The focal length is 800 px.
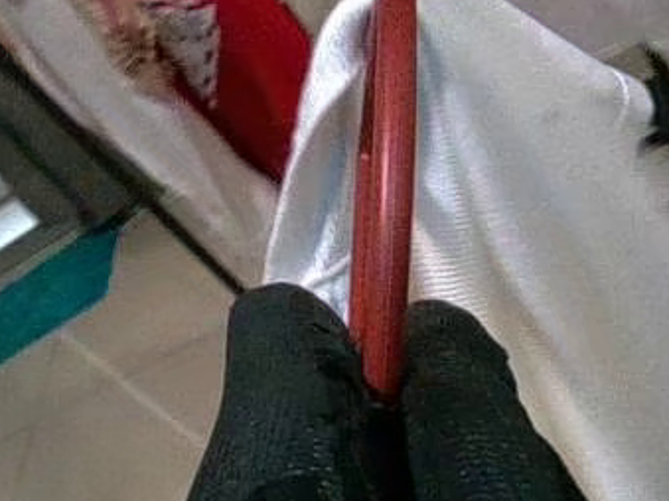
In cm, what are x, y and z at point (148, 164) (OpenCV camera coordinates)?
(-23.5, -10.9, 99.6)

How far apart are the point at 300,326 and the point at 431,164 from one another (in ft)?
0.181

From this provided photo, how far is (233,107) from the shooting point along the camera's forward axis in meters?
0.902

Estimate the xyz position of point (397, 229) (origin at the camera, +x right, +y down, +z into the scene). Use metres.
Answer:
(0.007, -0.002, 0.088)

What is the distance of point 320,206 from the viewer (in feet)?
0.408

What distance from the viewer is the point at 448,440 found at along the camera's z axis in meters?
0.068

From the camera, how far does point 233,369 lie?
78 mm

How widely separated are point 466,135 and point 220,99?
793 millimetres

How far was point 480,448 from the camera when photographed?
0.219 feet

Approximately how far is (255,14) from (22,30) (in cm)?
30.2

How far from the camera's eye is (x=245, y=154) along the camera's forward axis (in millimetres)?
960

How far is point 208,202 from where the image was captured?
3.264ft

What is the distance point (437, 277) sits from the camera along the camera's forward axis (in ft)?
0.407

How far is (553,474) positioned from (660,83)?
1.032 m

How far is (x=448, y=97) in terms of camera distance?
0.433 ft

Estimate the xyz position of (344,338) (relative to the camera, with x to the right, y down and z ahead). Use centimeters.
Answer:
(0.1, 0.9, 8.1)

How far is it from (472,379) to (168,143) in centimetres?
89.1
